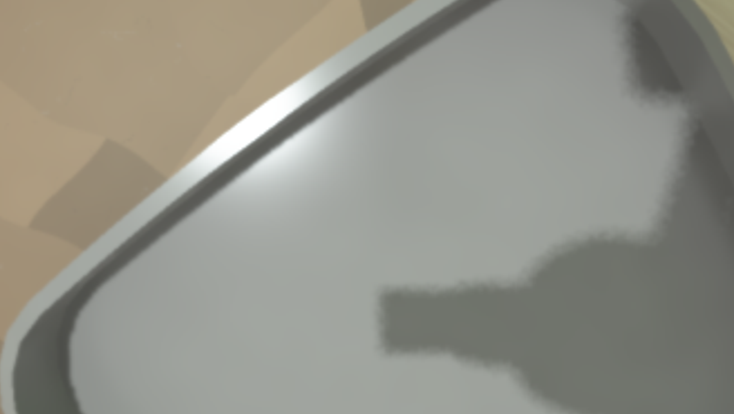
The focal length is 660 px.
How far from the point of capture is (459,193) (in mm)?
239

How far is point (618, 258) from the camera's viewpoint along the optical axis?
0.785 feet

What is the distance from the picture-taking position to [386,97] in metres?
0.23

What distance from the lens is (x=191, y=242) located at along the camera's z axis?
0.815 ft

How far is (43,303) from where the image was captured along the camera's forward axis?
0.707 feet

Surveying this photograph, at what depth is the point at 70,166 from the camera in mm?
249

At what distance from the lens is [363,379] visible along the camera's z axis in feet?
0.84

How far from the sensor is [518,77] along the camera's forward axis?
0.752 ft
